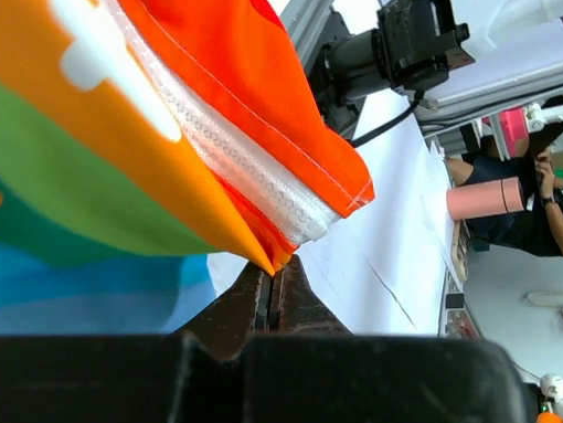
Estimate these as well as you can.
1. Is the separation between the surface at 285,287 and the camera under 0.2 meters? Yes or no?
Yes.
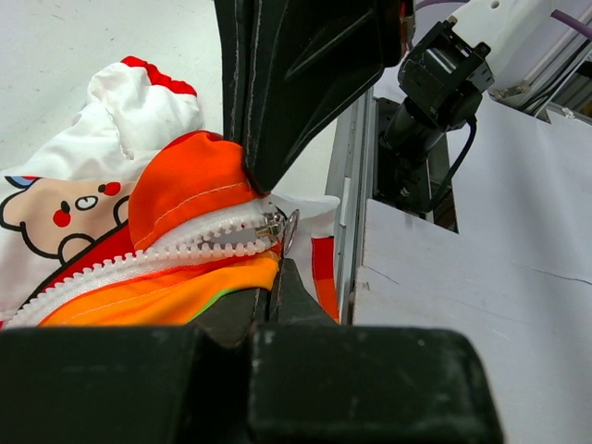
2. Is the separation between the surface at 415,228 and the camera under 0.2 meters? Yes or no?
No.
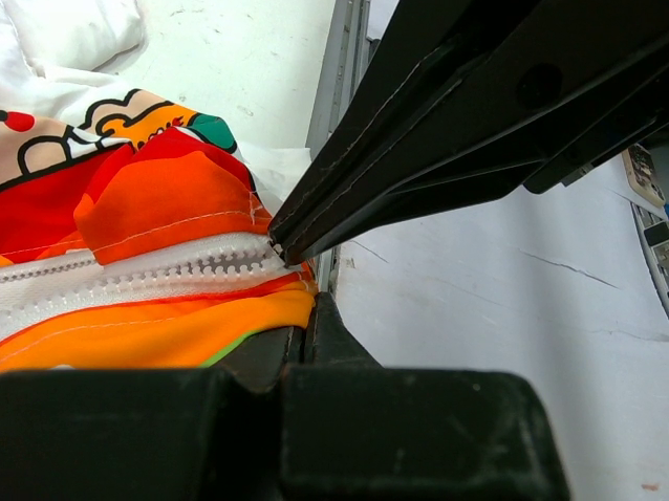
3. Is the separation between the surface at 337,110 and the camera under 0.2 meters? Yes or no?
No.
